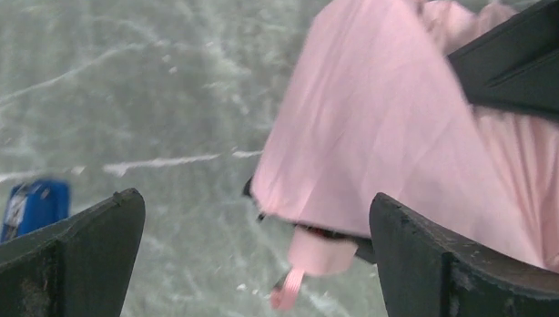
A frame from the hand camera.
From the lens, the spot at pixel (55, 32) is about 0.32 metres away.
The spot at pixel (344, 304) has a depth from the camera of 0.28 metres.
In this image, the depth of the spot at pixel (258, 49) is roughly 0.29 metres.
